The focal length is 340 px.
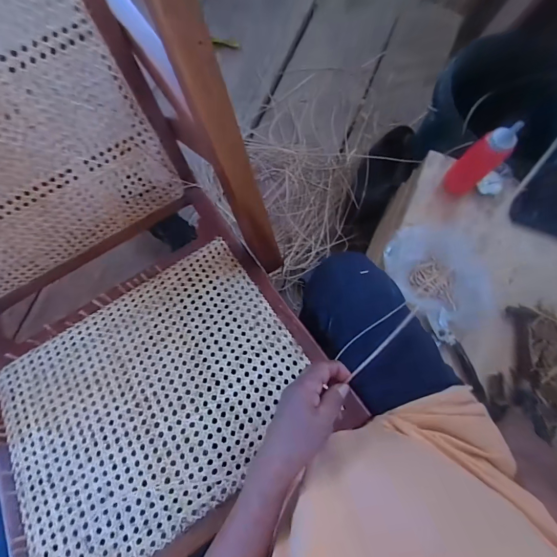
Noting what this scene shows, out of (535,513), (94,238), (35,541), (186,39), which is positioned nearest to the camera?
(186,39)

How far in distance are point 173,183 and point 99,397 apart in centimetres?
41.1

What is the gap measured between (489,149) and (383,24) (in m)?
0.719

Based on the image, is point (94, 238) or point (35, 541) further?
point (94, 238)

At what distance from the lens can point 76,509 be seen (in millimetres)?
467

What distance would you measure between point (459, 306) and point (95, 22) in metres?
0.717

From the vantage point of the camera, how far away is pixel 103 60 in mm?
484

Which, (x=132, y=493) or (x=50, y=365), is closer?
(x=132, y=493)

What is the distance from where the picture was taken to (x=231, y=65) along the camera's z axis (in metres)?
0.968

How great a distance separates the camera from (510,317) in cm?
58.0

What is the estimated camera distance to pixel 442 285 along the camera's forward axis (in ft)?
1.954

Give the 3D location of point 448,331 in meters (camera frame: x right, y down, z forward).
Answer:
(0.291, 0.090, 0.579)

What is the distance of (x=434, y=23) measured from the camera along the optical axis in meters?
0.957

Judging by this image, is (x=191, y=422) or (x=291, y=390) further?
(x=191, y=422)

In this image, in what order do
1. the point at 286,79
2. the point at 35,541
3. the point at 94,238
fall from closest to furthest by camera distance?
the point at 35,541 < the point at 94,238 < the point at 286,79

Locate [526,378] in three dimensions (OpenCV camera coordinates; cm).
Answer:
(42.2, 16.9, 57.7)

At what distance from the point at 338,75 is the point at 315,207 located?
37.7 centimetres

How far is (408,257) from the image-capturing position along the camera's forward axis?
1.973ft

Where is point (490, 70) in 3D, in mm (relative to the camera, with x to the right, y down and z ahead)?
(352, -345, 562)

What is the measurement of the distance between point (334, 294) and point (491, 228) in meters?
0.334

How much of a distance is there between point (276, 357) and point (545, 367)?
1.475 ft

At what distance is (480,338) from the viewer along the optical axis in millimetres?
608

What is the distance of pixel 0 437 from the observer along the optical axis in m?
0.523
